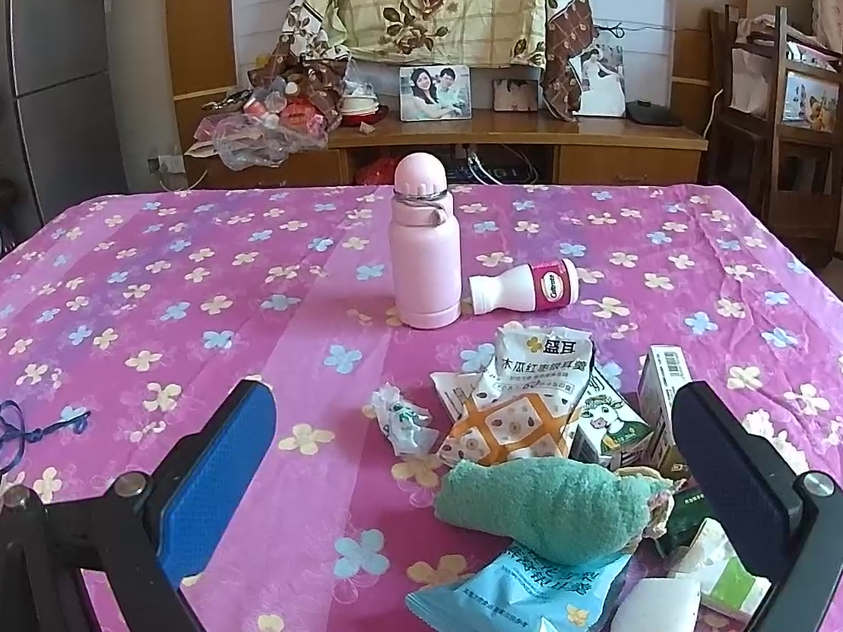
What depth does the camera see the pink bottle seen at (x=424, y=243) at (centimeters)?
41.2
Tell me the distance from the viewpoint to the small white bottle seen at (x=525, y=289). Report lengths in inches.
18.0
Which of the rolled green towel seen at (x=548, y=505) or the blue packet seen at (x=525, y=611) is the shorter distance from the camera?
blue packet
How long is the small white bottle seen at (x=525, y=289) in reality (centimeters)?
10.9
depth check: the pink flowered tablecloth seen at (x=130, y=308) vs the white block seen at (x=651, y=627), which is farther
pink flowered tablecloth
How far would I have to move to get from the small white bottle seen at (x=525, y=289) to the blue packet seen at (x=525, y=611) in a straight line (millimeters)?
324
